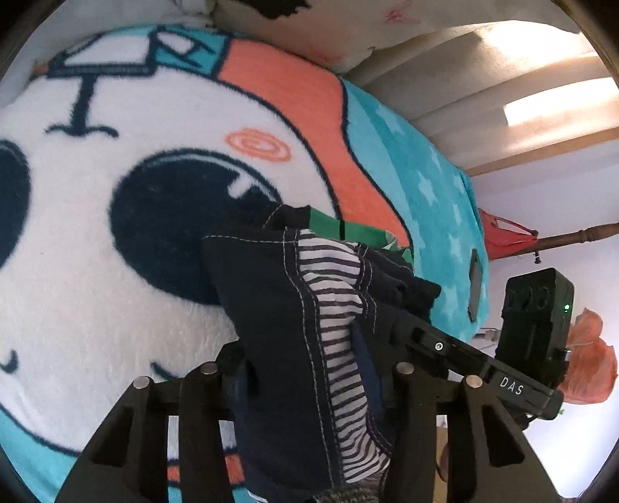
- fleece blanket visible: YES
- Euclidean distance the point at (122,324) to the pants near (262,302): 7.3 cm
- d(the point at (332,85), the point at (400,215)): 16.2 cm
